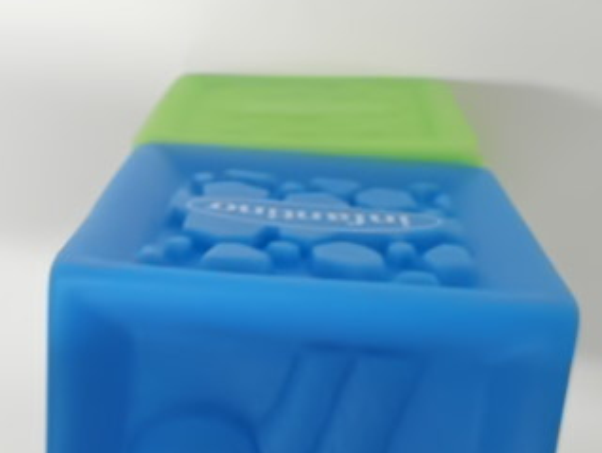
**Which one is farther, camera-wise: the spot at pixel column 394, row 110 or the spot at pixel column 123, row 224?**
The spot at pixel column 394, row 110, by depth.

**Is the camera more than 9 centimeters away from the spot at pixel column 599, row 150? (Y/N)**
Y

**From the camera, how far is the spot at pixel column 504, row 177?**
Its depth is about 19.9 centimeters.

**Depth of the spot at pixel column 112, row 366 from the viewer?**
Close to 9.7 centimeters.

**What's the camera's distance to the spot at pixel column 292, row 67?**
Maybe 19.3 centimeters.

